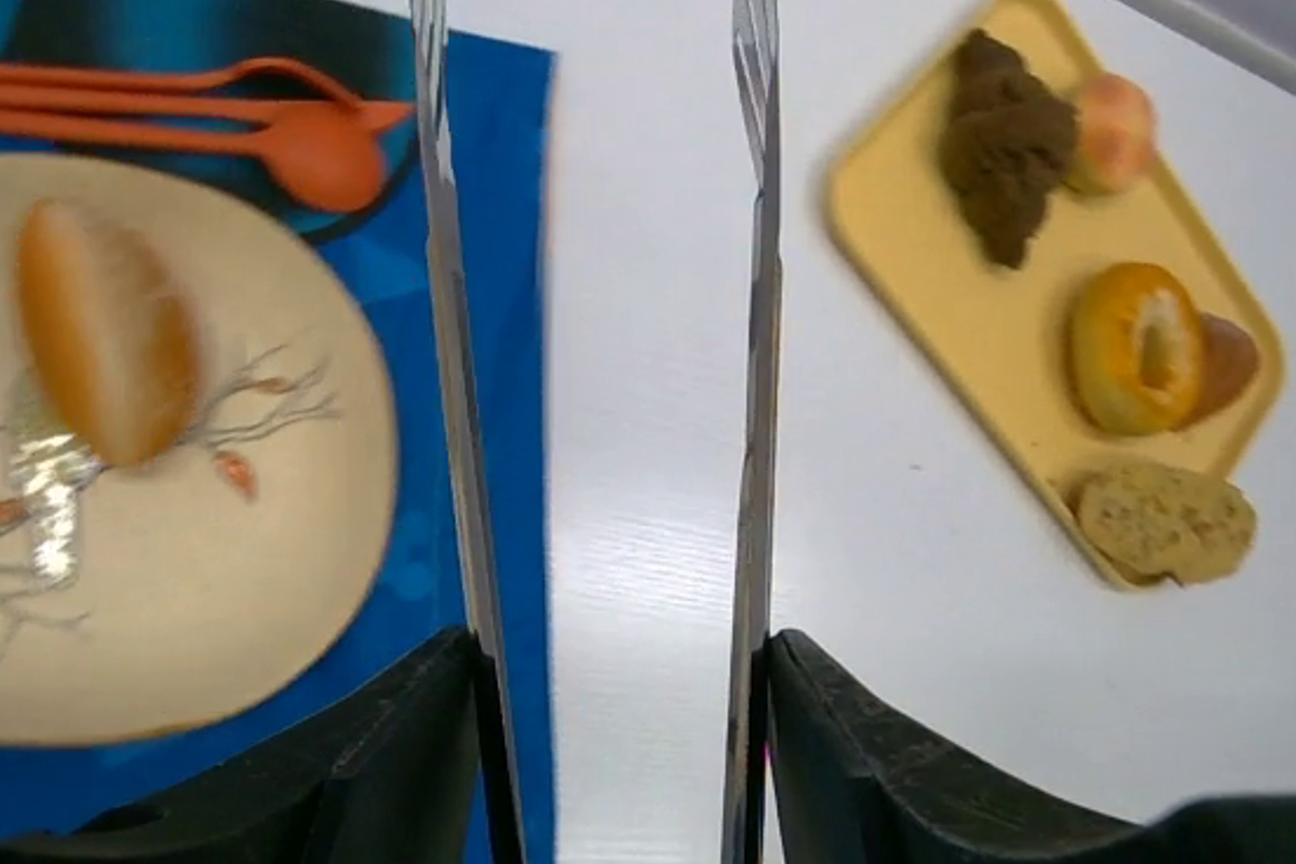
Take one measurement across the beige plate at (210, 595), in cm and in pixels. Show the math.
Physical size ≈ 20.0 cm
Edges: (150, 172), (150, 733)
Apparent size = 733 - 172 = 561 px
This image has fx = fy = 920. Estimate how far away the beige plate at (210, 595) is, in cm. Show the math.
Depth = focal length × physical size / apparent size = 920 × 20.0 / 561 = 32.8 cm
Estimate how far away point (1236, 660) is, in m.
0.567
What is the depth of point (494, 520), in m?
0.377
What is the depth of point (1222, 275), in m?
0.569
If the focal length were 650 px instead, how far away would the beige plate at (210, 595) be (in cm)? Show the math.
Depth = focal length × physical size / apparent size = 650 × 20.0 / 561 = 23.2 cm
